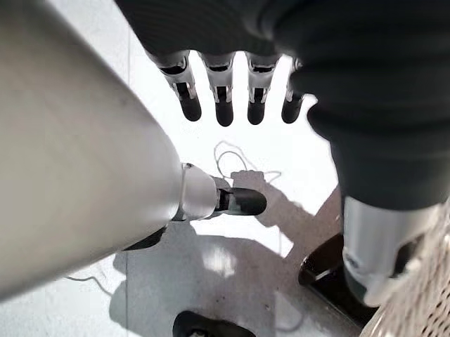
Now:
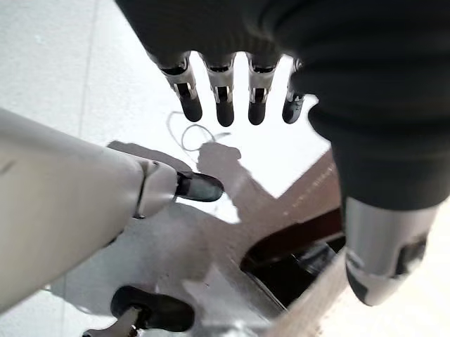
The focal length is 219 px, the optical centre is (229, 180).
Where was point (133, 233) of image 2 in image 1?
[184, 257]
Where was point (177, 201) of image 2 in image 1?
[221, 217]
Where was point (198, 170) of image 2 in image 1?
[238, 186]
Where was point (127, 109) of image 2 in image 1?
hidden
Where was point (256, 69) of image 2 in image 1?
on the gripper
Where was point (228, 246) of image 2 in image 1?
[281, 261]
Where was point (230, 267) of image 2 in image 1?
[288, 283]
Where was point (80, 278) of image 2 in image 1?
[140, 308]
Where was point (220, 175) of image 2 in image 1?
[261, 188]
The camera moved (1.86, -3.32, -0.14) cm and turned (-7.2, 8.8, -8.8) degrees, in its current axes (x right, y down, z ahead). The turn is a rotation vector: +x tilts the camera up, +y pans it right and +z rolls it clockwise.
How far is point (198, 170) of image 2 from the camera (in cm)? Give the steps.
In image 1: (238, 186)
Lens distortion: small
Corrected for the turn = (238, 186) rotated by (7.2, -8.8, 8.8) degrees = (205, 157)
Shift in y = 157 - 170 = -13 px
Pixels from centre = 157 - 180 = -23 px
Depth = (focal length × move down - pixels from centre × move ahead) / shift = (219 × (-3.32) - (-23) × (-0.14)) / (-13) = (-727.08 - 3.22) / (-13) = -730.3 / (-13) = 56.2 cm
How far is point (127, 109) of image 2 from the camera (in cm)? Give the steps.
In image 1: hidden, so can't triangulate
Depth by eye ≈ 52.9 cm
